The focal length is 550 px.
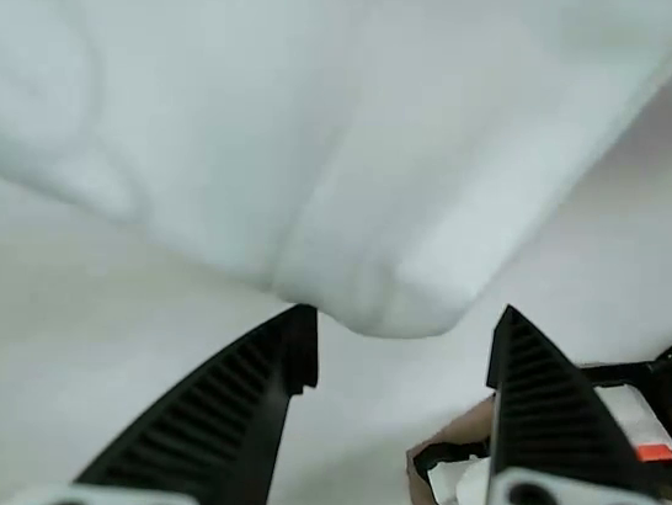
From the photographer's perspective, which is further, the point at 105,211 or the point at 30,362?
the point at 30,362

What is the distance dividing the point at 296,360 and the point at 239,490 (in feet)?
0.129

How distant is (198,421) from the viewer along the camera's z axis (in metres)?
0.094

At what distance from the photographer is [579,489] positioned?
0.075 m

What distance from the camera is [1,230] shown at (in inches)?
5.66

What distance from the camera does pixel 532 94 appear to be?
0.135m

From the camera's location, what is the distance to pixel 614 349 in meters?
0.222

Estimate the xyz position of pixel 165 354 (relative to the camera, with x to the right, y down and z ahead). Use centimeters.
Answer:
(-5.5, 3.3, 18.2)

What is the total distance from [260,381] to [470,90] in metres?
0.084

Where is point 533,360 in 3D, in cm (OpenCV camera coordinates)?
(3.8, 2.1, 10.7)

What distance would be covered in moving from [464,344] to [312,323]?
92 millimetres

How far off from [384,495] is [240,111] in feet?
0.691

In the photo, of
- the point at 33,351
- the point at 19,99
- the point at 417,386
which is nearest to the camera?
the point at 19,99

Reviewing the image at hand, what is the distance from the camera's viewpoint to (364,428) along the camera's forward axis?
0.756 feet

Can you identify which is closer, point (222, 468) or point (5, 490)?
point (222, 468)

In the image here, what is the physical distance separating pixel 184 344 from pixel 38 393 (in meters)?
0.051

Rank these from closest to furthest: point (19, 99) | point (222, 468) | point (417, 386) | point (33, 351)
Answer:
1. point (222, 468)
2. point (19, 99)
3. point (33, 351)
4. point (417, 386)

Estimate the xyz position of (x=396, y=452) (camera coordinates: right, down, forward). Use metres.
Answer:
(0.027, 0.089, 0.248)

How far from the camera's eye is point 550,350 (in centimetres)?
10.9

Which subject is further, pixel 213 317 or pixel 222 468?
pixel 213 317

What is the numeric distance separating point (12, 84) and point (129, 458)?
0.087 m

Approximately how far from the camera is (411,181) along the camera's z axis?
14.5 centimetres

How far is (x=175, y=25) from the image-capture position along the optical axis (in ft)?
0.393
